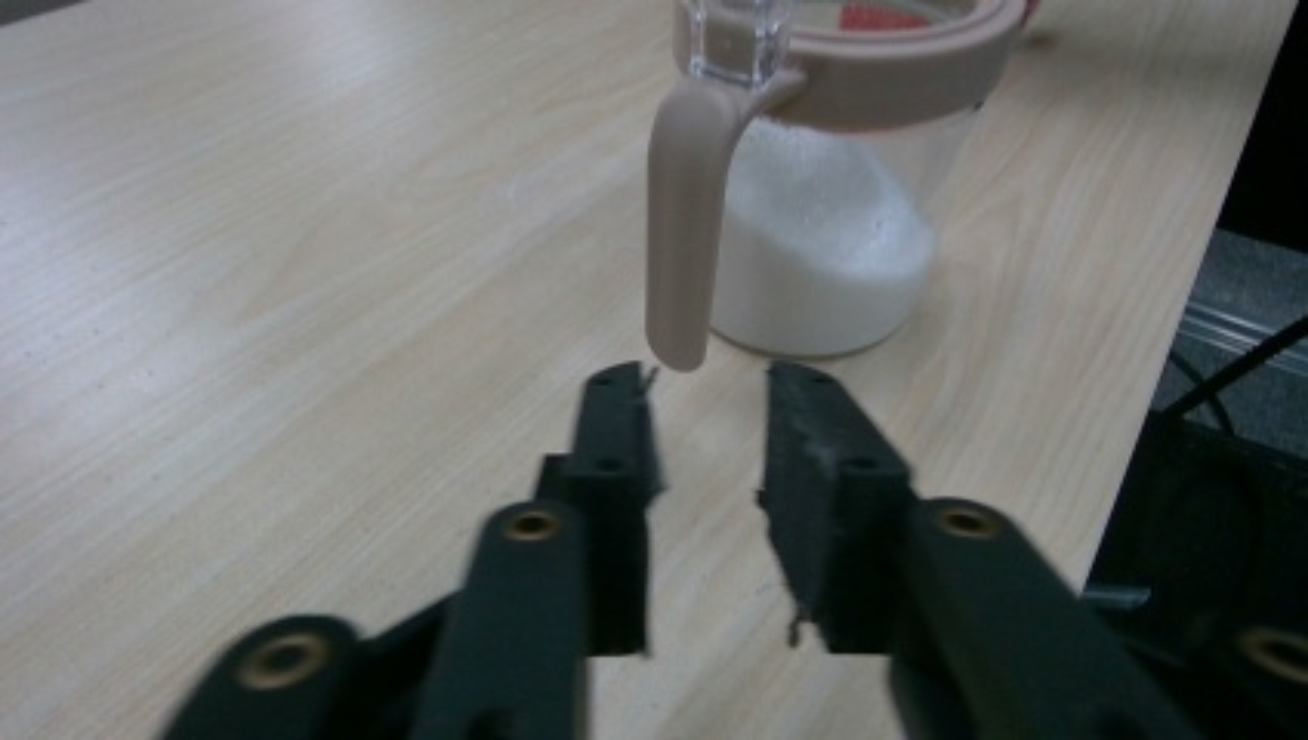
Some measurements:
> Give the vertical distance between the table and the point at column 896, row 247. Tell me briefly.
It's 40 mm up.
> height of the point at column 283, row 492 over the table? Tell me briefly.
It's 0 mm up.
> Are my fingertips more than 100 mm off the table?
no
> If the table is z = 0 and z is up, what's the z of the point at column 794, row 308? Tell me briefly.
Its height is 21 mm.
